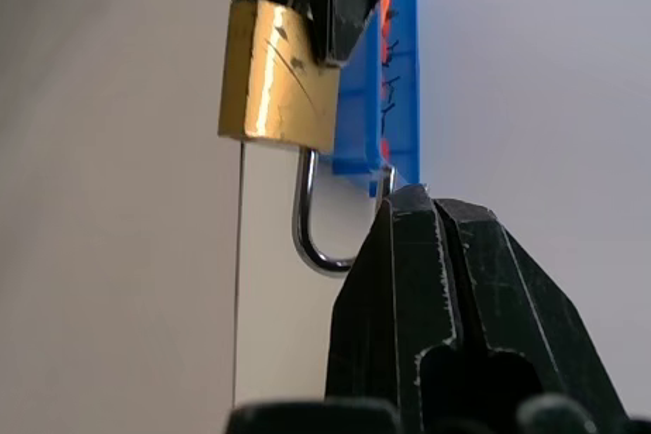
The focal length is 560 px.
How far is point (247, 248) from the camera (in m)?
0.359
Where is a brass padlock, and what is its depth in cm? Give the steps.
Location: (279, 97)
Edges: (275, 142), (288, 8)
Apparent size = √((288 − 275)² + (142 − 8)²) = 135 px
True size ≈ 2.3 cm
Depth = focal length × true size ÷ apparent size = 560 × 2.3 ÷ 135 = 9.5 cm
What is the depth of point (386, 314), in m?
0.061
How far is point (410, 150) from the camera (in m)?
0.646
